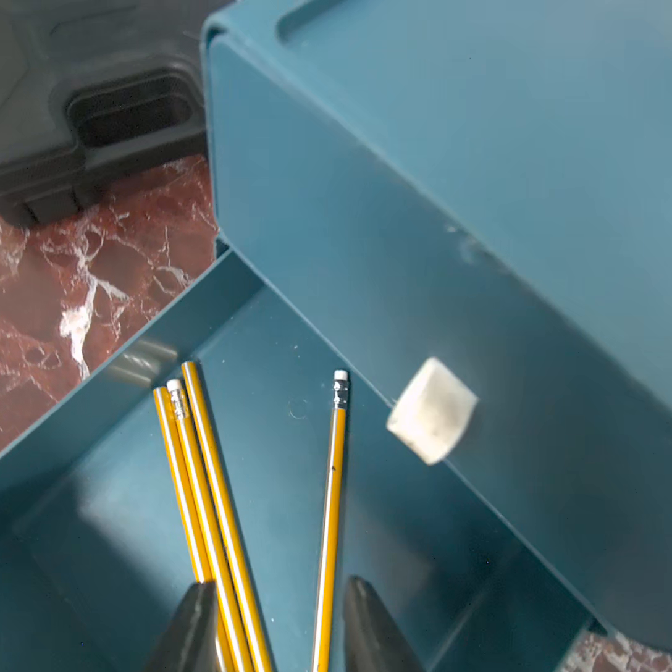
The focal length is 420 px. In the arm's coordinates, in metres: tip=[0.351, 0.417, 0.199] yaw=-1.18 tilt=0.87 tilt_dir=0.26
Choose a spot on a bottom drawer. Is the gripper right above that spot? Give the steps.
Bottom drawer: pixel (47, 562)
Spot straight below the gripper: (245, 576)
Offset right in the image: about -0.090 m
Offset up in the image: about 0.005 m
Image right, in the arm's axes = (cos(yaw), sin(yaw)) = (cos(-1.18), sin(-1.18)) = (0.381, -0.925)
Image up, in the arm's axes = (-sin(yaw), cos(yaw)) = (0.925, 0.381)
Move = offset right * image right + offset up * image up = -0.090 * (0.381, -0.925) + 0.005 * (0.925, 0.381) = (-0.030, 0.085) m
Goal = tip + move = (0.351, 0.417) + (-0.030, 0.085) = (0.321, 0.502) m
Distance to move = sqrt((-0.030)^2 + 0.085^2) = 0.090 m
Lined up (within 0.02 m)? 0.090 >= 0.02, so no
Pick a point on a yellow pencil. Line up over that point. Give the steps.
Yellow pencil: pixel (323, 624)
Spot straight below the gripper: (245, 576)
Offset right in the image: about 0.035 m
Offset up in the image: about -0.018 m
Image right, in the arm's axes = (cos(yaw), sin(yaw)) = (cos(-1.18), sin(-1.18)) = (0.381, -0.925)
Image up, in the arm's axes = (-sin(yaw), cos(yaw)) = (0.925, 0.381)
Move = offset right * image right + offset up * image up = 0.035 * (0.381, -0.925) + (-0.018) * (0.925, 0.381) = (-0.003, -0.039) m
Goal = tip + move = (0.351, 0.417) + (-0.003, -0.039) = (0.348, 0.378) m
Distance to move = sqrt((-0.003)^2 + (-0.039)^2) = 0.039 m
Lined up before the move (within 0.02 m)? 0.039 >= 0.02, so no
